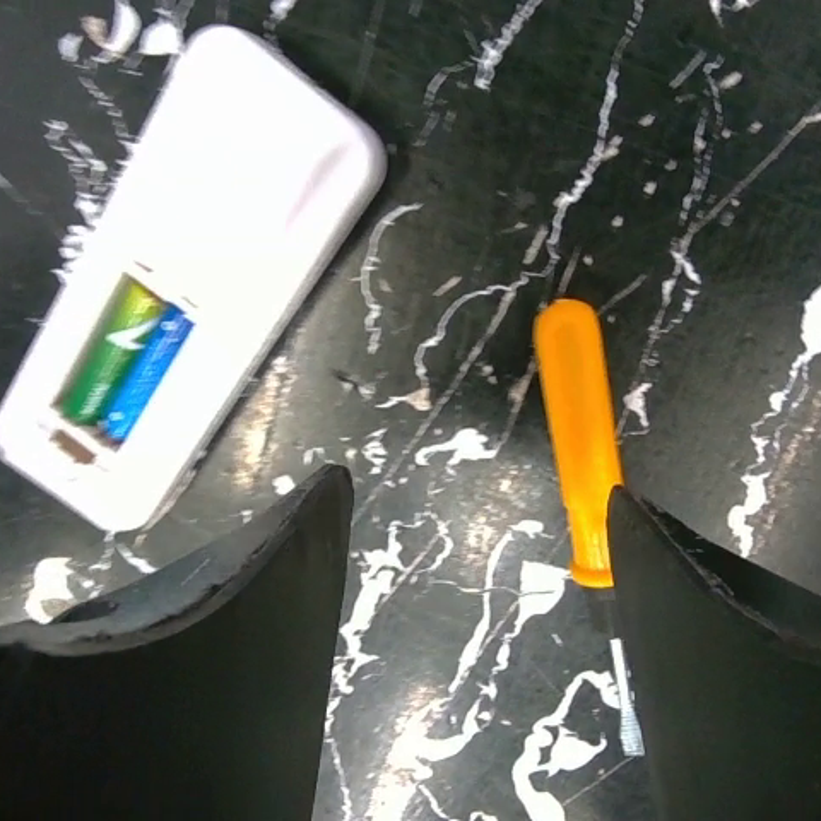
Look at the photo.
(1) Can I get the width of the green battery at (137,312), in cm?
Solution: 1.0 cm
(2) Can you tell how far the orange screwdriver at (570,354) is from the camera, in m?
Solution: 0.163 m
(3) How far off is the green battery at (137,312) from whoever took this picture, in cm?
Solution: 16.2 cm
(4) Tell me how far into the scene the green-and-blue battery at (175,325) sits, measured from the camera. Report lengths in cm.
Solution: 16.2 cm
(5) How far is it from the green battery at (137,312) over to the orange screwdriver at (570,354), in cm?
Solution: 10.6 cm
